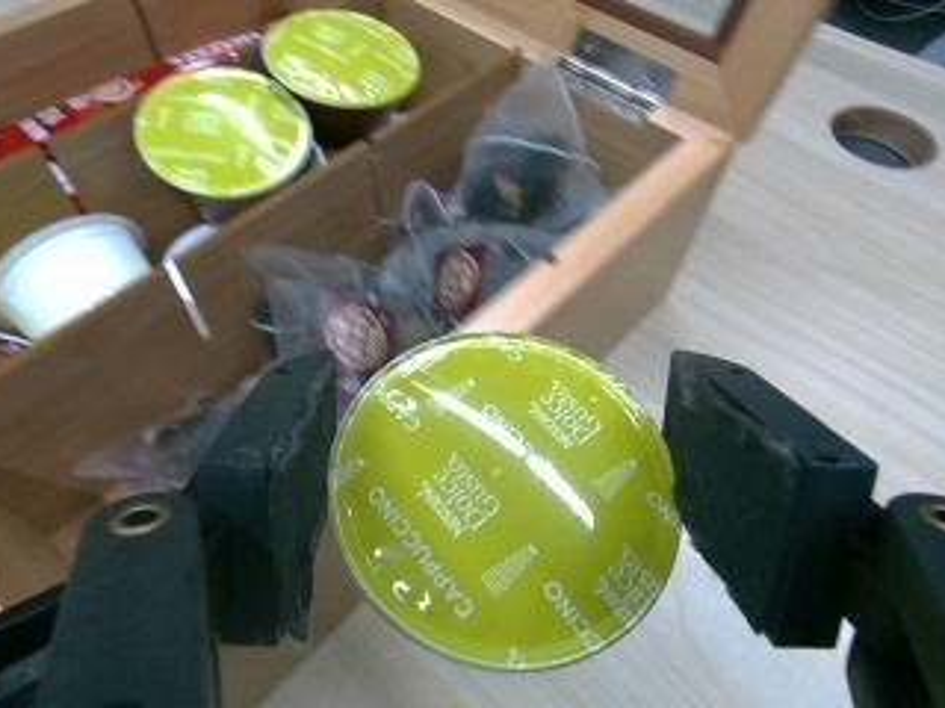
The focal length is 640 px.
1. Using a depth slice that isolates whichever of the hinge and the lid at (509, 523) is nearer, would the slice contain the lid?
yes
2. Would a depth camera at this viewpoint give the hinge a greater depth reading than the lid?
yes
